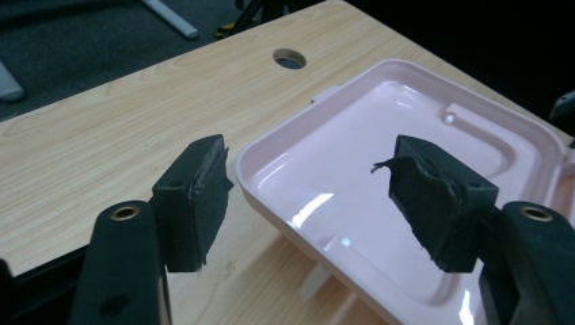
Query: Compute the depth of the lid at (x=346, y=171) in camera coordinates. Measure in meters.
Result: 0.226 m.
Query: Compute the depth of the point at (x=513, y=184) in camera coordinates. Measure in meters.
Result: 0.220 m.
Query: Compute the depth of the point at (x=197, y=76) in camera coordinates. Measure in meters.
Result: 0.360 m.
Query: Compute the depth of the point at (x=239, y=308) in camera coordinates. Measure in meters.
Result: 0.220 m.
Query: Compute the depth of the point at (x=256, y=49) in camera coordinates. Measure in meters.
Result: 0.419 m.
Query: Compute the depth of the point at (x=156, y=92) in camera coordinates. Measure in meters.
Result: 0.330 m.
